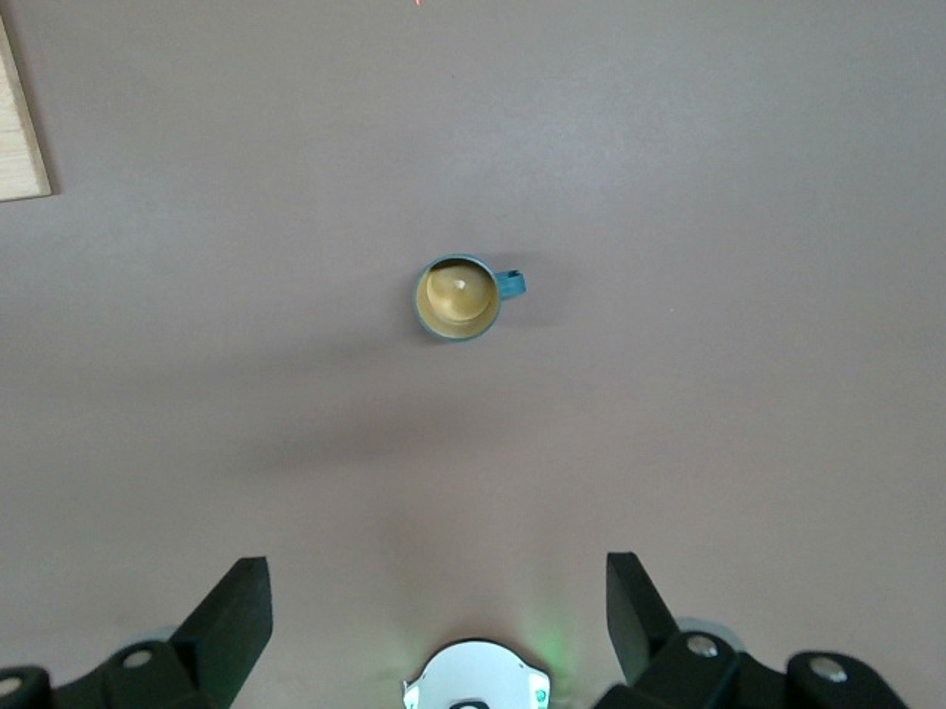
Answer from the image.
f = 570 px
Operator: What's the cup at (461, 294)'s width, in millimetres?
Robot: 90 millimetres.
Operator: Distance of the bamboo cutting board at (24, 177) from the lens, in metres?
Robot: 0.597 metres.
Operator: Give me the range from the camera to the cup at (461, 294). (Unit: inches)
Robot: 24.2 inches.
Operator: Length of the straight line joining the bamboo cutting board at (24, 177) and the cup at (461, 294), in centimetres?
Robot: 47.7 centimetres.
